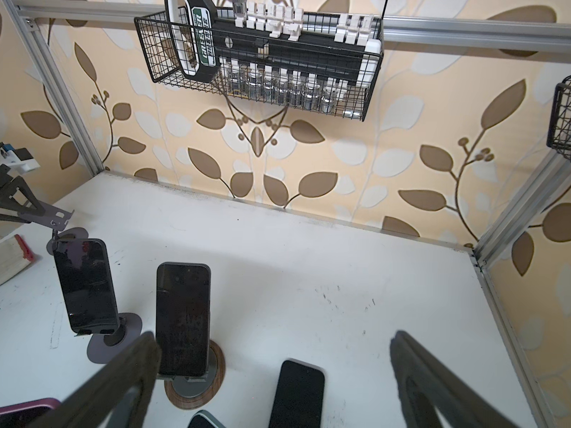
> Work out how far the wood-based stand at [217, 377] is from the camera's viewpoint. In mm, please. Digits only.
375
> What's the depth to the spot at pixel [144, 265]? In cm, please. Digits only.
52.0
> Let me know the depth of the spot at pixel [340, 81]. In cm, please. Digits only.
33.4
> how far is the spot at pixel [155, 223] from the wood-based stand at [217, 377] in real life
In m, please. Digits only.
0.397
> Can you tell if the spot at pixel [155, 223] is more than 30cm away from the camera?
yep
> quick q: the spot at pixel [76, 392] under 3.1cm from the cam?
nope
